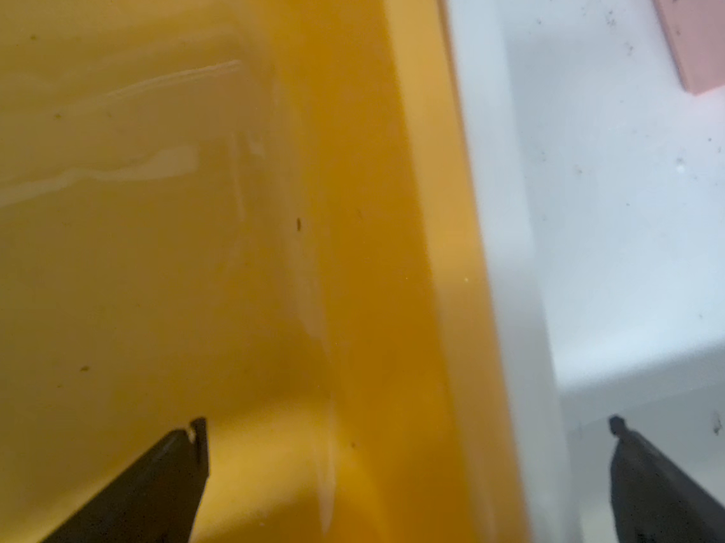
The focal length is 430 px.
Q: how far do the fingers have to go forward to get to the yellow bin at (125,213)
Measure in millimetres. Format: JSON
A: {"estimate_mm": 32}
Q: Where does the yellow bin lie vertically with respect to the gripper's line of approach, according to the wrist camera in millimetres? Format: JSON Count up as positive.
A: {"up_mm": 39}
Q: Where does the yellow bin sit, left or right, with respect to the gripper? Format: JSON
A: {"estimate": "left"}
